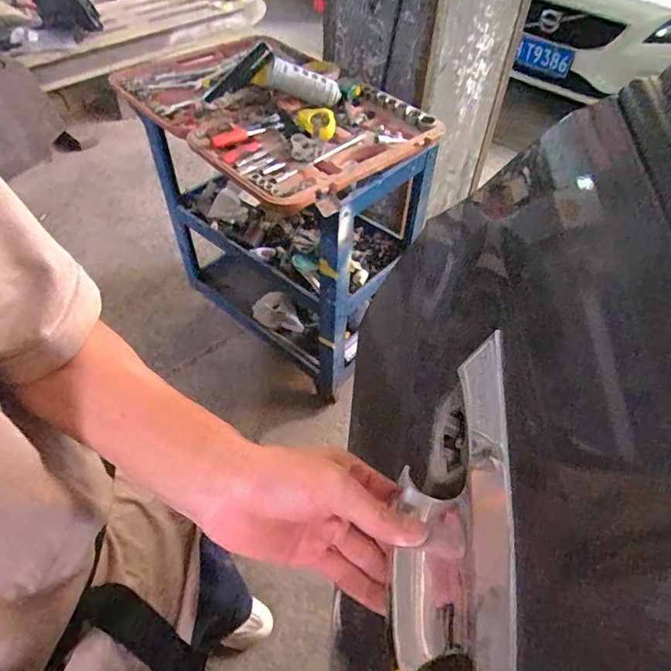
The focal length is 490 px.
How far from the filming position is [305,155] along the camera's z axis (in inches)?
38.59

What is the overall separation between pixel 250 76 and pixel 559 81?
1.97 meters

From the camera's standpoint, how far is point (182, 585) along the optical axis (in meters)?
0.47

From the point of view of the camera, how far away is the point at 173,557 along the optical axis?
469mm

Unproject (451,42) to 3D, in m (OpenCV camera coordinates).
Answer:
(0.272, -0.690, 1.140)

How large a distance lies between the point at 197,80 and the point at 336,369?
86.3 centimetres

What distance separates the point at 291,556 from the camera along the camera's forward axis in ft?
1.04

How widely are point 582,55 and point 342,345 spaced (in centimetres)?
180.0

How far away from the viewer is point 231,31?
93.77 inches

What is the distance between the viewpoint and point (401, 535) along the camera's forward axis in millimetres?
292

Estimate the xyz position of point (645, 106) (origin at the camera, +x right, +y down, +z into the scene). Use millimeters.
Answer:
(193, -143, 301)

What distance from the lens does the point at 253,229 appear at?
141.8cm

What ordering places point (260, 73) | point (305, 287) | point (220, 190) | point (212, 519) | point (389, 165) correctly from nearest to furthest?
point (212, 519)
point (389, 165)
point (260, 73)
point (305, 287)
point (220, 190)

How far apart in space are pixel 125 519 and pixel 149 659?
0.11 m

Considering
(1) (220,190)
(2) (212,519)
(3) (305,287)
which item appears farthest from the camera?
(1) (220,190)

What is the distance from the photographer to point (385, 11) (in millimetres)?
1114

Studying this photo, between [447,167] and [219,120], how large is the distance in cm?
71.7

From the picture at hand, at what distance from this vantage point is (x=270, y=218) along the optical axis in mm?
1413

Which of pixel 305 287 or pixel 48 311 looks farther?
pixel 305 287

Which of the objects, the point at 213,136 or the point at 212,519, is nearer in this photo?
the point at 212,519

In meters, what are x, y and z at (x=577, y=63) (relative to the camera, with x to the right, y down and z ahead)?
(1.102, -1.244, 2.202)

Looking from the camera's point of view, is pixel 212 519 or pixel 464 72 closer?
pixel 212 519

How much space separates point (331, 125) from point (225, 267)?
72.2 cm
